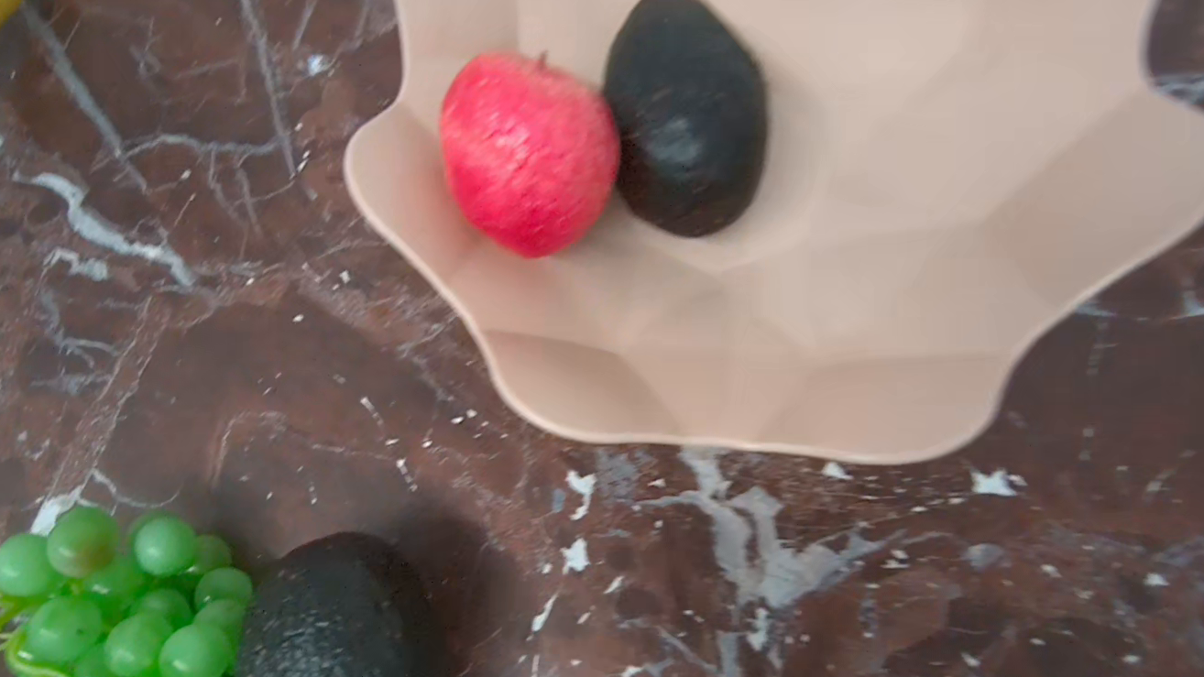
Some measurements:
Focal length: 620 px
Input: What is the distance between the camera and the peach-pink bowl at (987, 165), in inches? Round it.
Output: Maybe 8 in.
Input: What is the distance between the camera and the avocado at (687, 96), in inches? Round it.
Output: Maybe 8 in.
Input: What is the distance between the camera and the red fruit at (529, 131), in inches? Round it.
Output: Maybe 7 in.
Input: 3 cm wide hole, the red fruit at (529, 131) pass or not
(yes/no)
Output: no
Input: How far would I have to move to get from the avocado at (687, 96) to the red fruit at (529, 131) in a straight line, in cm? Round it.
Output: Roughly 5 cm.
